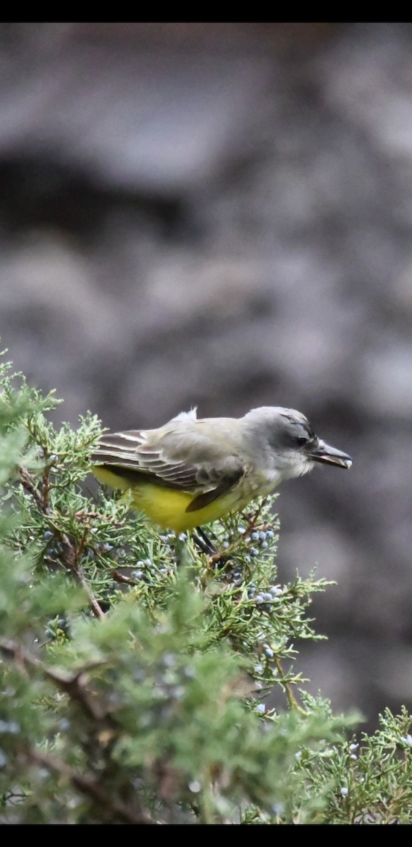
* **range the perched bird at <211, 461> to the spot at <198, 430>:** 3.5 centimetres
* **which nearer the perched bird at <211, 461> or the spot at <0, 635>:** the spot at <0, 635>
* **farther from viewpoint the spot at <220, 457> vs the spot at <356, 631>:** the spot at <356, 631>
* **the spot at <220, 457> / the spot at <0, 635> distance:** 33.1 centimetres
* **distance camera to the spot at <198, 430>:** 81.8 centimetres
